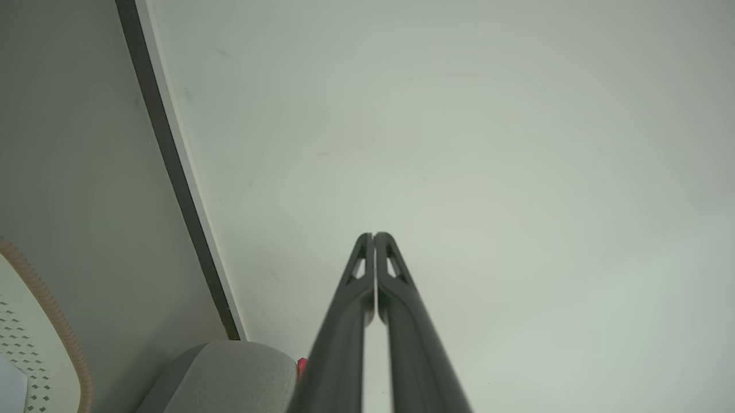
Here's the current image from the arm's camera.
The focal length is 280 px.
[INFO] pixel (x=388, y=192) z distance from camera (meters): 0.68
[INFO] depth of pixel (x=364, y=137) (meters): 0.61
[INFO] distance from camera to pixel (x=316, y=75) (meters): 0.55
